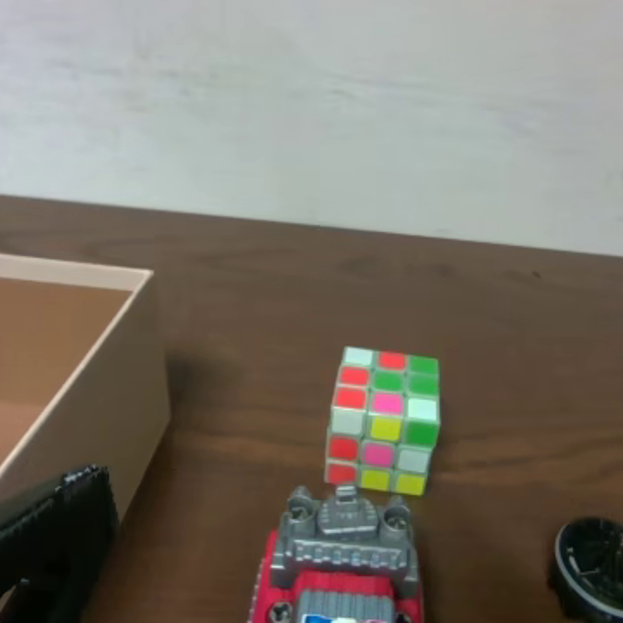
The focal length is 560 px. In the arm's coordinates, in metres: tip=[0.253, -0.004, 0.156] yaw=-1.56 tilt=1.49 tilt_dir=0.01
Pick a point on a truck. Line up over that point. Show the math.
Truck: pixel (340, 563)
Where the gripper would land: below the picture
Offset right in the picture ≈ -0.006 m
Offset up in the picture ≈ 0.065 m
Picture right, in the arm's axes = (cos(yaw), sin(yaw)) = (cos(-1.56), sin(-1.56)) = (0.011, -1.000)
Picture up, in the arm's axes = (-sin(yaw), cos(yaw)) = (1.000, 0.011)
Move = offset right * picture right + offset up * picture up = -0.006 * (0.011, -1.000) + 0.065 * (1.000, 0.011) = (0.065, 0.007) m
New position = tip + move = (0.253, -0.004) + (0.065, 0.007) = (0.318, 0.003) m
Distance to move = sqrt(0.065^2 + 0.007^2) = 0.065 m
Already lined up (within 0.02 m)? 0.065 >= 0.02, so no
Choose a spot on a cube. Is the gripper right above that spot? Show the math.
Cube: pixel (385, 421)
Where the gripper would land: below the picture
Offset right in the picture ≈ 0.012 m
Offset up in the picture ≈ 0.155 m
Picture right, in the arm's axes = (cos(yaw), sin(yaw)) = (cos(-1.56), sin(-1.56)) = (0.011, -1.000)
Picture up, in the arm's axes = (-sin(yaw), cos(yaw)) = (1.000, 0.011)
Move = offset right * picture right + offset up * picture up = 0.012 * (0.011, -1.000) + 0.155 * (1.000, 0.011) = (0.155, -0.010) m
New position = tip + move = (0.253, -0.004) + (0.155, -0.010) = (0.408, -0.014) m
Distance to move = sqrt(0.155^2 + (-0.010)^2) = 0.155 m
Lined up (within 0.02 m)? 0.155 >= 0.02, so no
